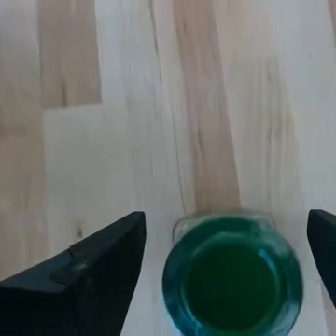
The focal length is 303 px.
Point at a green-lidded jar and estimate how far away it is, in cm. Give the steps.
Pixel: (232, 279)
Opposite edges: (162, 272), (302, 272)
Apparent size = 302 − 162 = 140 px
Real size ≈ 4.4 cm
Depth = focal length × real size ÷ apparent size = 303 × 4.4 ÷ 140 = 9.5 cm
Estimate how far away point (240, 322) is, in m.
0.089
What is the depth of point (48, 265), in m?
0.066
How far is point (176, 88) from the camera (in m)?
0.213
